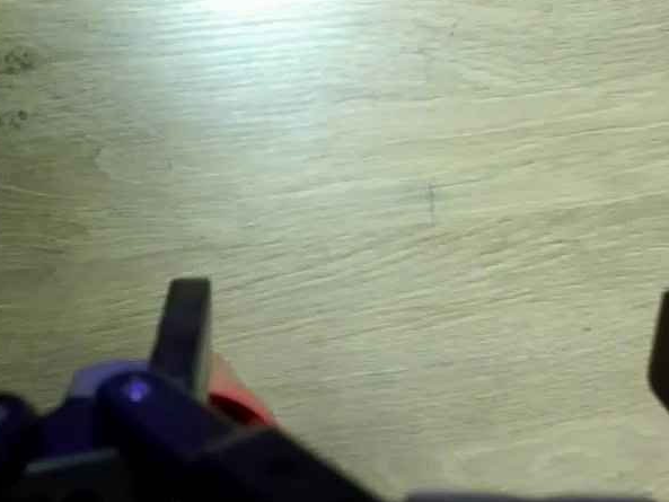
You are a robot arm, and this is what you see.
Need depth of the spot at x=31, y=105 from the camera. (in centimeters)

35.7 centimeters

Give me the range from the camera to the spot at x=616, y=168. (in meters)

0.411 meters

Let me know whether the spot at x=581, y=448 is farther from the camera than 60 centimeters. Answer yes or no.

no

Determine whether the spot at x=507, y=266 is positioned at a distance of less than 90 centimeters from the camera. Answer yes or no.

yes

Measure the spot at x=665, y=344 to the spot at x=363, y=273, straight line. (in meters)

0.233 meters

